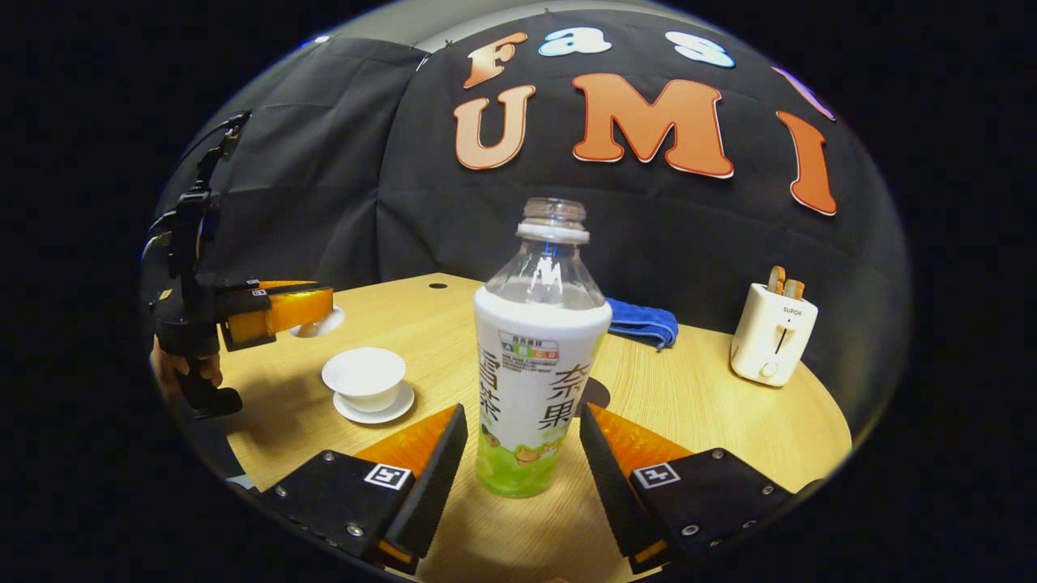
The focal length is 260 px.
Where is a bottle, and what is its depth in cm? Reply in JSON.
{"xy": [541, 306], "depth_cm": 8.8}
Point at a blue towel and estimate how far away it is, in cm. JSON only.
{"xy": [650, 322], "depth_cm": 40.1}
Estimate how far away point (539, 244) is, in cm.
9.3
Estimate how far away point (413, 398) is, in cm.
22.8
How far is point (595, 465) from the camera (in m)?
0.097
